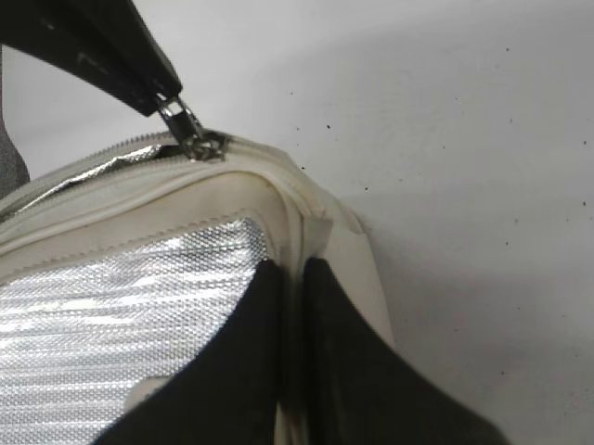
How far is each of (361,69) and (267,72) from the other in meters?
0.057

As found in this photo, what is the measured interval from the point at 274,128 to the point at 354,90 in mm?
51

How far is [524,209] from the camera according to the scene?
22.5 centimetres

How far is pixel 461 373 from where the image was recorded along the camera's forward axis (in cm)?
22.6

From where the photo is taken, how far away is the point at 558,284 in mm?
217

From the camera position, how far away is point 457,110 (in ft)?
0.783

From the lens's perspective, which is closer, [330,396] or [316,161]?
[330,396]

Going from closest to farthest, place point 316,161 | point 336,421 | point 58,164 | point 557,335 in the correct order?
point 336,421 → point 557,335 → point 316,161 → point 58,164

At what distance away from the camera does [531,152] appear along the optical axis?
226 mm

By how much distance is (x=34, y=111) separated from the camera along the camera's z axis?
13.00 inches

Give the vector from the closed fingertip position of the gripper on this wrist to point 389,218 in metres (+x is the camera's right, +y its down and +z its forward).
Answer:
(0.050, -0.019, 0.123)

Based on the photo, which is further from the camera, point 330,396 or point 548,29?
point 548,29

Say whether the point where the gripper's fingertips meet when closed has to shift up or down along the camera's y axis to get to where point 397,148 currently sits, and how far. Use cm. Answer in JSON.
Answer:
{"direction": "up", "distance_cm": 5.6}

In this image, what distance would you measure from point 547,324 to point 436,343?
0.051 metres

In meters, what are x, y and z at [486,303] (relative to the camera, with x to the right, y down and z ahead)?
(0.093, 0.048, 0.226)

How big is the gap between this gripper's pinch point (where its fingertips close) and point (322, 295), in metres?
0.024

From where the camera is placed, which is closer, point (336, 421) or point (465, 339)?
point (336, 421)

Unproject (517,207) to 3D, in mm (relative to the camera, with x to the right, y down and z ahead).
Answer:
(107, 1, 226)

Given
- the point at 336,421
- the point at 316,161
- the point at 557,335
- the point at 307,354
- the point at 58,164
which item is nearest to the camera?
the point at 336,421

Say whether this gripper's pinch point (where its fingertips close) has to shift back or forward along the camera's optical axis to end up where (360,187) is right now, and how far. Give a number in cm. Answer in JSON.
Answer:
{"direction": "forward", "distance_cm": 13.0}

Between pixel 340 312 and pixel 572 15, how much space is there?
218 mm

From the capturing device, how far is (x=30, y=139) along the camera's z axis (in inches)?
12.97

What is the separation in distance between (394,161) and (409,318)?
0.273ft

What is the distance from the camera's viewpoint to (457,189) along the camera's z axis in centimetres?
23.5

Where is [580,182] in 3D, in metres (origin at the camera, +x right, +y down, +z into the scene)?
(0.134, -0.011, 0.218)

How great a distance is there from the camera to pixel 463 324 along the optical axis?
0.228 metres

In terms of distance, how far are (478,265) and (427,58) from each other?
0.369 ft
